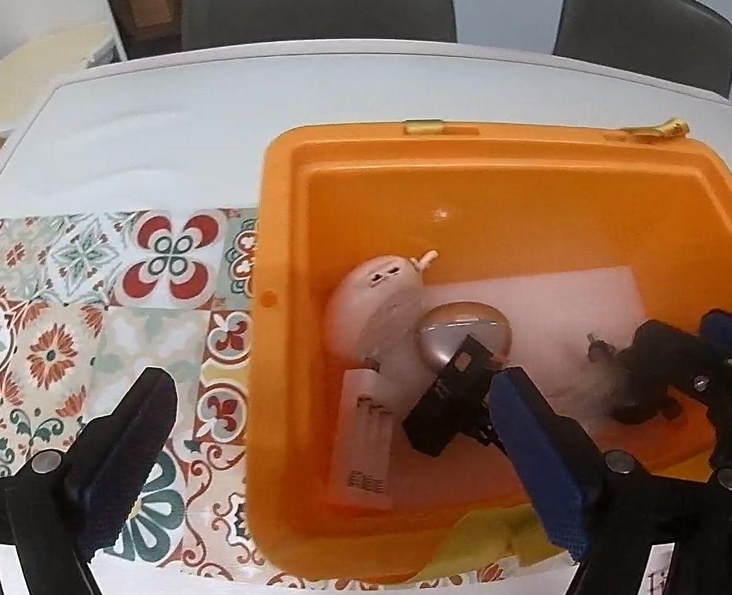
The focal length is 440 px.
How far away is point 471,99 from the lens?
1.476ft

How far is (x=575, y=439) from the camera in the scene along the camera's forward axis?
0.280 ft

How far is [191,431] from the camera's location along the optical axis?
269mm

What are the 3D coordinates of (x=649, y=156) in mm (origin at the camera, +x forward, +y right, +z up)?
(217, 176, 80)

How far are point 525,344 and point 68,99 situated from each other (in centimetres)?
62.5

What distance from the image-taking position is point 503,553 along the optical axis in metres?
0.113

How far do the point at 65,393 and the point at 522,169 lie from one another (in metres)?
0.349

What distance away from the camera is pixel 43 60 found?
97.5cm

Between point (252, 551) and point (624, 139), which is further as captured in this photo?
point (252, 551)

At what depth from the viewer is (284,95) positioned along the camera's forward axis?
445 millimetres

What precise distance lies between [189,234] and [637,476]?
0.355m

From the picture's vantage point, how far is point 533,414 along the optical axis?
9.4 centimetres

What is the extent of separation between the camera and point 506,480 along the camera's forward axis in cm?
25.2

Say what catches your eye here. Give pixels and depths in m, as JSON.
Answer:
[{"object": "pink round toy", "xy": [375, 289], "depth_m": 0.234}, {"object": "patterned tile runner", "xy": [40, 341], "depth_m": 0.291}, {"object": "orange bin", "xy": [267, 299], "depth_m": 0.158}, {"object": "black box", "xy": [443, 406], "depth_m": 0.239}, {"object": "flat white adapter", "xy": [363, 448], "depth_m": 0.223}]

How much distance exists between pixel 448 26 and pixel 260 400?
0.556 metres

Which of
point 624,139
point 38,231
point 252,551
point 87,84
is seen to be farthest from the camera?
point 87,84

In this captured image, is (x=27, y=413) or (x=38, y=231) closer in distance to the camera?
(x=27, y=413)

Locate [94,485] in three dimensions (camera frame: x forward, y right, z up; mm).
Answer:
(67, -51, -38)
